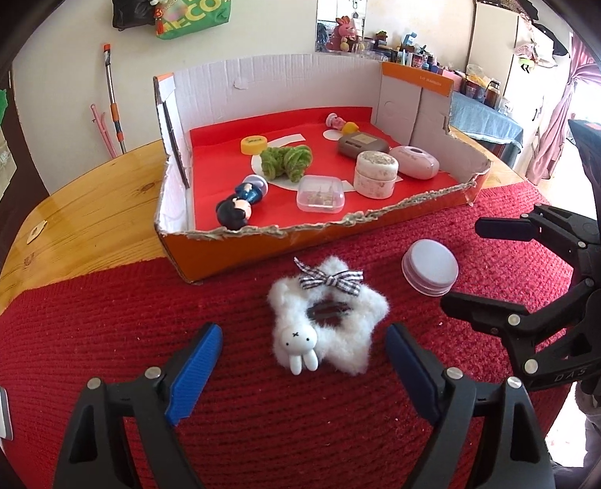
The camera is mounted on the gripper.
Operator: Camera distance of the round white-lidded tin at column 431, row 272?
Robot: 12.9 cm from the camera.
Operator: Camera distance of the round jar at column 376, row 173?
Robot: 17.0 cm from the camera.
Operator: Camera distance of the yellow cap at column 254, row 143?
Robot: 23.2 cm from the camera.
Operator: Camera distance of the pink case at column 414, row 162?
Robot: 19.2 cm from the camera.
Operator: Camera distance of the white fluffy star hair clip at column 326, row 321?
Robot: 11.0 cm from the camera.
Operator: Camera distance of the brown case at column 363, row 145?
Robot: 22.5 cm from the camera.
